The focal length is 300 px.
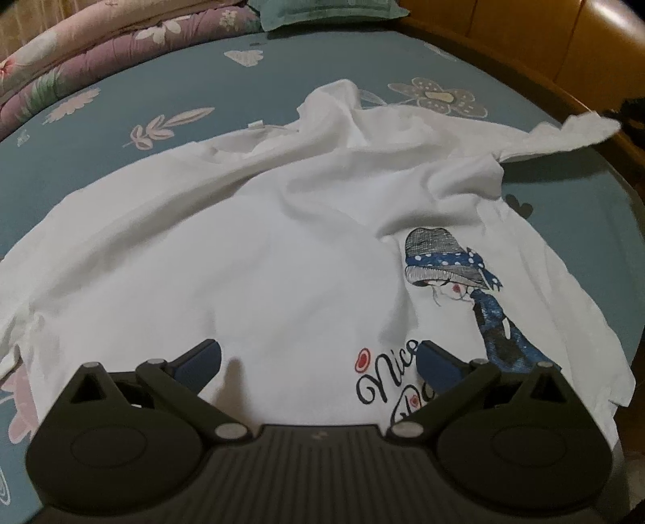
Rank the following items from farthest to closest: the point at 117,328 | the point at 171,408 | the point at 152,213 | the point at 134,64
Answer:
1. the point at 134,64
2. the point at 152,213
3. the point at 117,328
4. the point at 171,408

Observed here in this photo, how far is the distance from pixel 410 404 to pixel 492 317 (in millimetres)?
88

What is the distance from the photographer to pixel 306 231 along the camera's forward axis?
0.651 feet

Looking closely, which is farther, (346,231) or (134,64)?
(134,64)

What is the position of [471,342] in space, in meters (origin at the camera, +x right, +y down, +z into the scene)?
(0.094, 0.044, 0.165)

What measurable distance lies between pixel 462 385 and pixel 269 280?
0.131 meters

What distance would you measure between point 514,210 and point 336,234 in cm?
18.0

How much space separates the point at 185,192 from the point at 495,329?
0.791 feet

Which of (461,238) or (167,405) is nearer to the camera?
(167,405)

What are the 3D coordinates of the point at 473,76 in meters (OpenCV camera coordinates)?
(0.321, -0.404, 0.461)

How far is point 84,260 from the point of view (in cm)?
17.5

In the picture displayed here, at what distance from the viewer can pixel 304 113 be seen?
288 mm

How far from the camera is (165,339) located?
0.511 feet

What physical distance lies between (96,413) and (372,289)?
0.149m

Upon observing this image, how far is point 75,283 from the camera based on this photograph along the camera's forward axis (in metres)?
0.168

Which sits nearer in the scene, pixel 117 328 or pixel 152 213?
pixel 117 328

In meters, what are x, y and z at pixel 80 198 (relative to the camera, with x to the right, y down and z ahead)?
(-0.231, -0.070, 0.216)

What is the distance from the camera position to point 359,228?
192mm

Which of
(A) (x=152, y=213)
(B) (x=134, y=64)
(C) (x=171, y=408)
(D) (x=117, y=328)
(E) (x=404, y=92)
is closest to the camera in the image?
(C) (x=171, y=408)

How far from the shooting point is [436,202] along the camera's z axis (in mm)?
216

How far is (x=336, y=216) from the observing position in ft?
0.656

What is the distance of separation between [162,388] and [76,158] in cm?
37.0

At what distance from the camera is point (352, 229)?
0.193 meters
